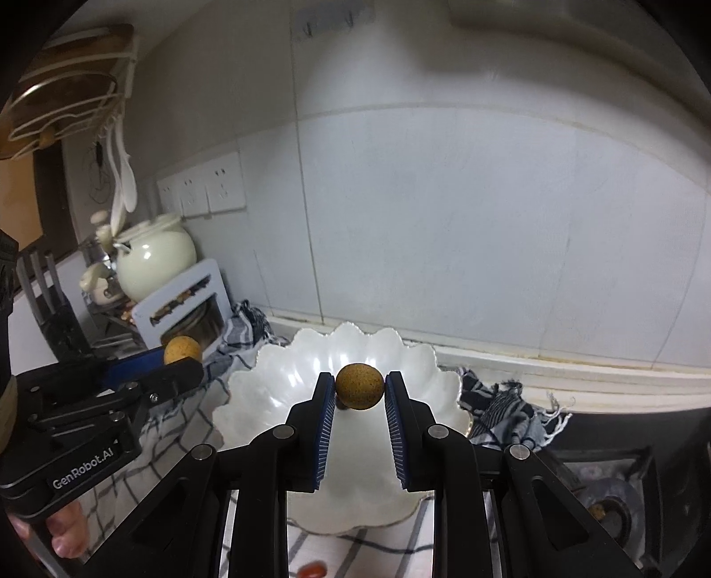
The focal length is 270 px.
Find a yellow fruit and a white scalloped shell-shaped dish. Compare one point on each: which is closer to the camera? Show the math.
Yellow fruit: pixel (359, 382), depth: about 11.7 cm
White scalloped shell-shaped dish: pixel (361, 492), depth: about 24.1 cm
Comparison: 11.7 < 24.1
Closer: yellow fruit
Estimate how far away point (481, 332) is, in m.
0.352
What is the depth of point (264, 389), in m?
0.339
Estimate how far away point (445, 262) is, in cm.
32.0
